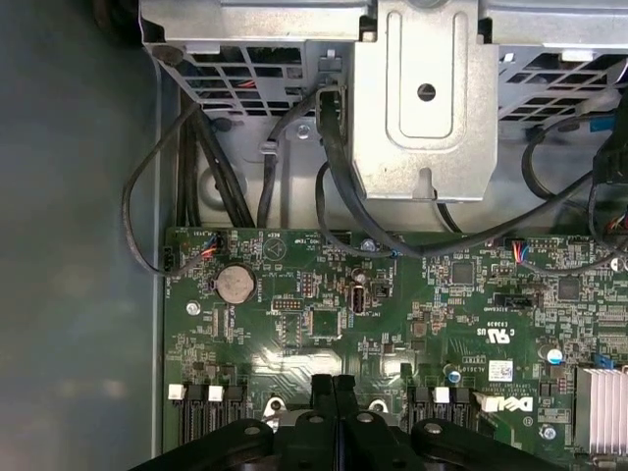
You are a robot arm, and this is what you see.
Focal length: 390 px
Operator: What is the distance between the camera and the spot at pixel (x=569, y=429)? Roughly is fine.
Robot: 210 mm
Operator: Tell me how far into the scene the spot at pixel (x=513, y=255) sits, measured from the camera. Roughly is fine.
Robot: 210 mm
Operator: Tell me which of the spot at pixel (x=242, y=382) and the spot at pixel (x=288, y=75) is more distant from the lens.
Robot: the spot at pixel (x=242, y=382)
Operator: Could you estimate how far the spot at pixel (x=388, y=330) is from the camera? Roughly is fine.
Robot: 211 mm
